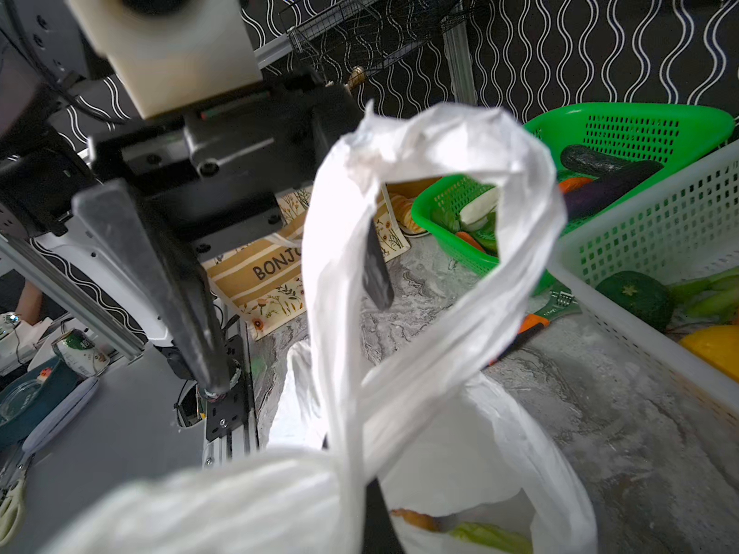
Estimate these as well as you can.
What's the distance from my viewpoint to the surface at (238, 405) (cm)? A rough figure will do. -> 49 cm
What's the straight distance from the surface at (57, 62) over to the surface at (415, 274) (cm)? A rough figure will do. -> 50 cm
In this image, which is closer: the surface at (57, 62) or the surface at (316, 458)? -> the surface at (316, 458)
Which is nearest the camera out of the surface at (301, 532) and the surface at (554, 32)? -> the surface at (301, 532)
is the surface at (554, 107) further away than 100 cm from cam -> no
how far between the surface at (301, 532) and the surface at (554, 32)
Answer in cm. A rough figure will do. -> 76 cm
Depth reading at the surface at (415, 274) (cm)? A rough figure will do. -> 57 cm
